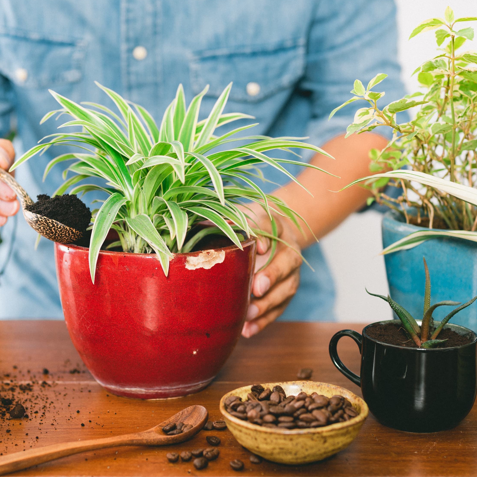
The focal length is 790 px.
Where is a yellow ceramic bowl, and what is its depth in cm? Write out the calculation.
Position in the image: (297, 438)
Opposite edges: (231, 431), (362, 423)
Size in pixels = √((362 - 231)² + (431 - 423)²) = 131 px
Actual size ≈ 9.6 cm
Depth = focal length × actual size / size in pixels = 790 × 9.6 / 131 = 57.9 cm
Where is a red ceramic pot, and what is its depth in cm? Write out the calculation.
Position in the image: (155, 316)
Opposite edges: (67, 321), (246, 310)
Size in pixels = √((246 - 67)² + (321 - 310)²) = 179 px
Actual size ≈ 15.4 cm
Depth = focal length × actual size / size in pixels = 790 × 15.4 / 179 = 68.0 cm
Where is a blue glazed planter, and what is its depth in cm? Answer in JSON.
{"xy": [459, 280], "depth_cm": 71.1}
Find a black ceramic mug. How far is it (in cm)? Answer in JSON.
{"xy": [414, 379], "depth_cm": 62.4}
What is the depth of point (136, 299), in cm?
66.3
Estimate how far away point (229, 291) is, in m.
0.681
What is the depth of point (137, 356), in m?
0.684
